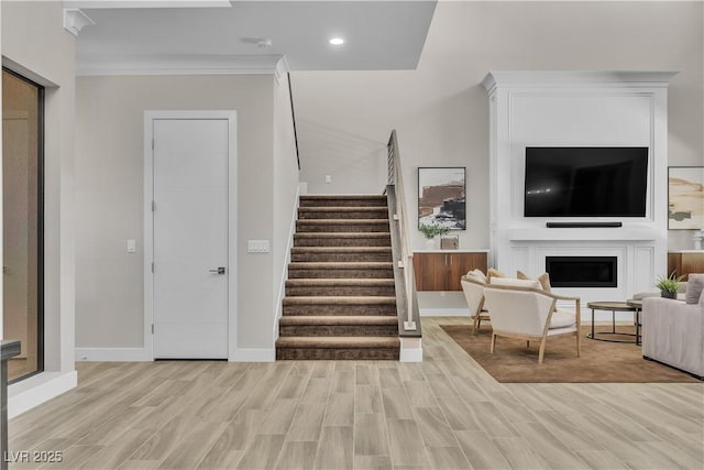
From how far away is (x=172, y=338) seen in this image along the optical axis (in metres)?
5.46

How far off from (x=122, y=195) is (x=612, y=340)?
5.94m

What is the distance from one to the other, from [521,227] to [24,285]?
674cm

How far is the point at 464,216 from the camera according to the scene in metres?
8.86

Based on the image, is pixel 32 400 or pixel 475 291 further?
pixel 475 291

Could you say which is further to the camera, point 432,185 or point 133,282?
point 432,185

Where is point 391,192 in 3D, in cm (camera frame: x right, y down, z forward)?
(58, -64, 787)

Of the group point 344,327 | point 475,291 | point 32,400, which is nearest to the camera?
point 32,400

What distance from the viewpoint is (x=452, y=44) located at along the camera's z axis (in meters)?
8.94

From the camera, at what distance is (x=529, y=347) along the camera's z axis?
6023 millimetres

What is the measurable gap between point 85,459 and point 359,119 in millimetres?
7135

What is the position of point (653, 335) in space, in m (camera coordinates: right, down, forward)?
(2.99, 0.99, 5.23)

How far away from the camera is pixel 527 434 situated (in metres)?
3.28

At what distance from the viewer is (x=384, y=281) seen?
622 cm

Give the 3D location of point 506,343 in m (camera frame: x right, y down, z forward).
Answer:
(1.82, 1.29, 6.23)

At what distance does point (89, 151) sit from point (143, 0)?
2.06m

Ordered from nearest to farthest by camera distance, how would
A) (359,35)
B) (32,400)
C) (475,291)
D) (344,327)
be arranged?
1. (32,400)
2. (359,35)
3. (344,327)
4. (475,291)

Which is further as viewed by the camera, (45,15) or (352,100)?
(352,100)

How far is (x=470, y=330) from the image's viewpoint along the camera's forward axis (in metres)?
7.22

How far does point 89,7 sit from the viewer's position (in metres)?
4.14

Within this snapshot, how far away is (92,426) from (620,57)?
9413 millimetres

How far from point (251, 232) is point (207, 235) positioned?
1.51 feet

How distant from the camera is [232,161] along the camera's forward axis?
5473 millimetres
